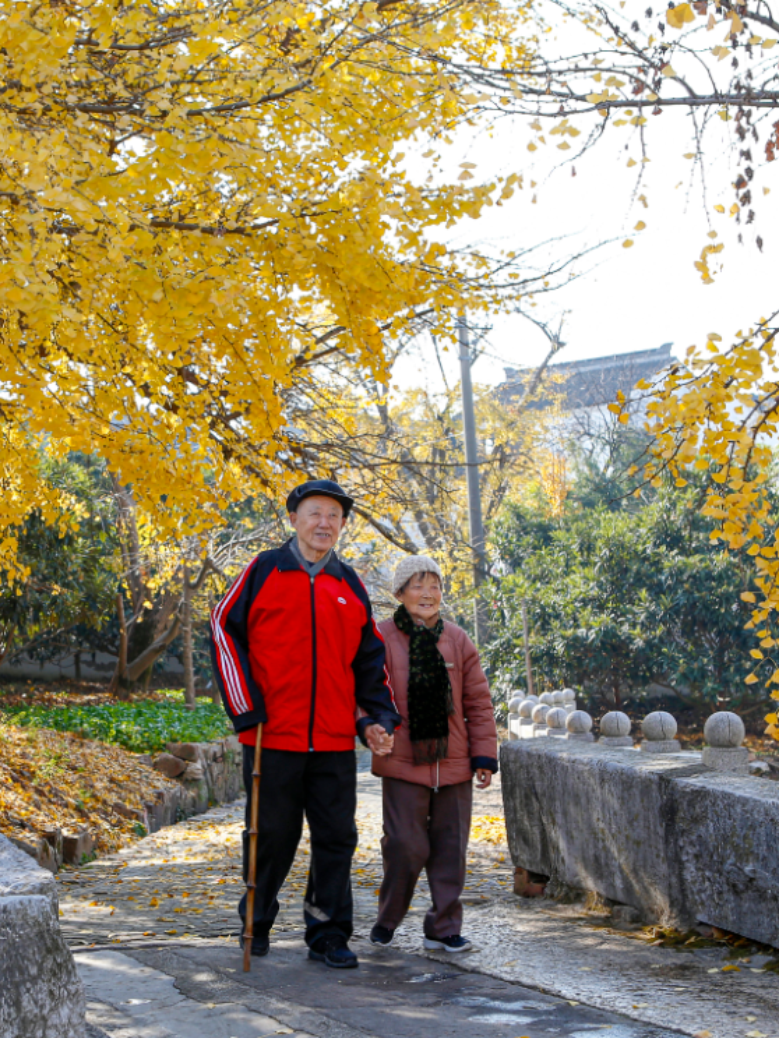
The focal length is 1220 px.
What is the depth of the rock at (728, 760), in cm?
663.7
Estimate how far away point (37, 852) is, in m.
8.27
